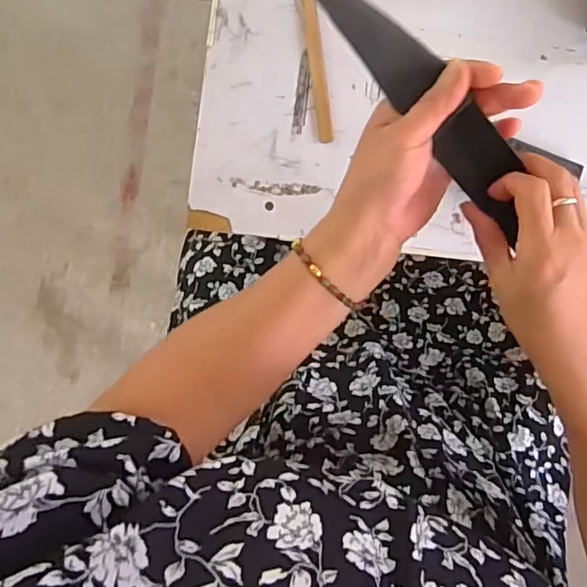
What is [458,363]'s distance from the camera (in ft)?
2.175

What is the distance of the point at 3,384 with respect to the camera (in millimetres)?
1388

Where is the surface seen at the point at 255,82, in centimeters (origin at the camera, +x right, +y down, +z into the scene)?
(-3.1, -19.5, 48.0)

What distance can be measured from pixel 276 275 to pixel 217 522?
145mm

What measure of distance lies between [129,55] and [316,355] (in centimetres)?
104.9

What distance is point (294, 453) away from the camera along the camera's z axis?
40.8 centimetres

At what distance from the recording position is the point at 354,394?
0.488m

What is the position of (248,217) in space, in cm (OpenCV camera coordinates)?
(-3.6, -7.2, 48.9)

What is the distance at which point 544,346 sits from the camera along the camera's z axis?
321 millimetres

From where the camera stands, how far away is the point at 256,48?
18.87 inches

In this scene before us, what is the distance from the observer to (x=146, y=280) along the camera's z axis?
1.336 m

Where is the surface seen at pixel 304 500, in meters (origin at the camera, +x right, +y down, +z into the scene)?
(0.010, 0.107, 0.296)

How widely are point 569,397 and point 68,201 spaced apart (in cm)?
126.5

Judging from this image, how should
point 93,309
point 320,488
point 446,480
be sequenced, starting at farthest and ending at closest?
1. point 93,309
2. point 446,480
3. point 320,488

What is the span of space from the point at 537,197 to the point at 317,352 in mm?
297

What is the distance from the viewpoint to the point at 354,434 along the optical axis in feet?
1.393

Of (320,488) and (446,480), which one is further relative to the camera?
(446,480)

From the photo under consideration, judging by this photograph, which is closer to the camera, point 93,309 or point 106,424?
point 106,424

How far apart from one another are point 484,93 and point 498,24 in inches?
8.48

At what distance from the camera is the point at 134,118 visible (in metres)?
1.298

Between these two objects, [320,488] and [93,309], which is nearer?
[320,488]

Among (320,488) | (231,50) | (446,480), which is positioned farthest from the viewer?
(231,50)

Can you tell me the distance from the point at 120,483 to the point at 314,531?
0.100m
